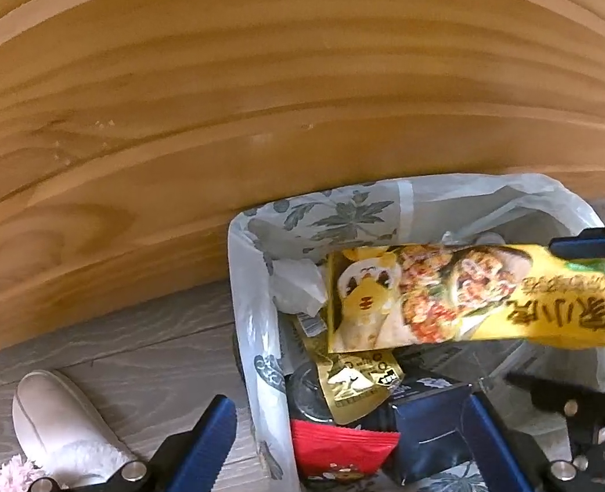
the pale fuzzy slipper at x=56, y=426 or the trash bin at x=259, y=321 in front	The trash bin
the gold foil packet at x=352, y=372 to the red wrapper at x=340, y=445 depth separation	43 mm
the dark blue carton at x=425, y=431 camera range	196 mm
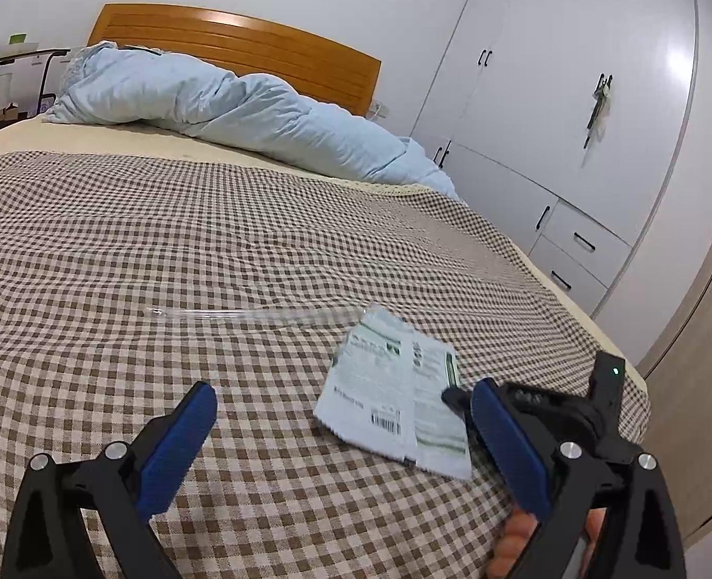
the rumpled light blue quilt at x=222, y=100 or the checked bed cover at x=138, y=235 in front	The checked bed cover
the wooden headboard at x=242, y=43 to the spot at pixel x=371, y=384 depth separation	1041 mm
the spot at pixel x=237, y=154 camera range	734 mm
